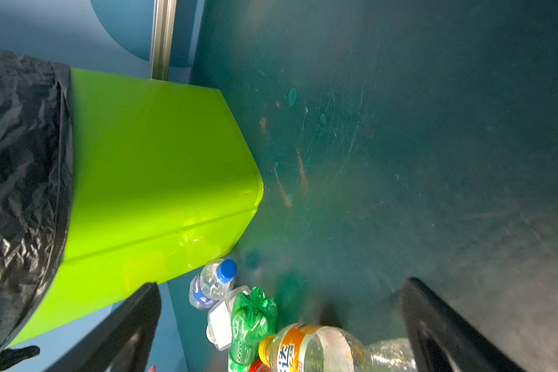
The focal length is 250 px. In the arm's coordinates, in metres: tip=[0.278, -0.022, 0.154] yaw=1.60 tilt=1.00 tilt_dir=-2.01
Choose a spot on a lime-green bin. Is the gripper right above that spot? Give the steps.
Lime-green bin: at (167, 187)
Where the gripper would land: (427, 217)
Offset right in the image ≈ -0.213 m
Offset up in the image ≈ 0.001 m
Image right, in the arm's axes = (cos(yaw), sin(yaw)) = (cos(1.60), sin(1.60)) = (-0.029, 1.000)
Image up, in the arm's axes = (-sin(yaw), cos(yaw)) = (-1.000, -0.029)
Move = offset right · image right + offset up · image up = -0.213 · (-0.029, 1.000) + 0.001 · (-1.000, -0.029) = (0.005, -0.213) m
New position = tip + move = (0.278, -0.022) + (0.005, -0.213) = (0.283, -0.235) m
Length of the move = √(0.005² + (-0.213)²) = 0.213 m
Lined up (within 0.02 m)? 0.213 ≥ 0.02, so no
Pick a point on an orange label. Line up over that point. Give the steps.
Orange label: at (293, 346)
Where the gripper would land: (427, 217)
Offset right in the image ≈ -0.092 m
Offset up in the image ≈ -0.134 m
Image right, in the arm's axes = (cos(yaw), sin(yaw)) = (cos(1.60), sin(1.60)) = (-0.029, 1.000)
Image up, in the arm's axes = (-sin(yaw), cos(yaw)) = (-1.000, -0.029)
Move = offset right · image right + offset up · image up = -0.092 · (-0.029, 1.000) + (-0.134) · (-1.000, -0.029) = (0.137, -0.088) m
New position = tip + move = (0.278, -0.022) + (0.137, -0.088) = (0.415, -0.110) m
Length of the move = √(0.137² + (-0.088)²) = 0.163 m
Lined up before the move (within 0.02 m)? 0.163 ≥ 0.02, so no
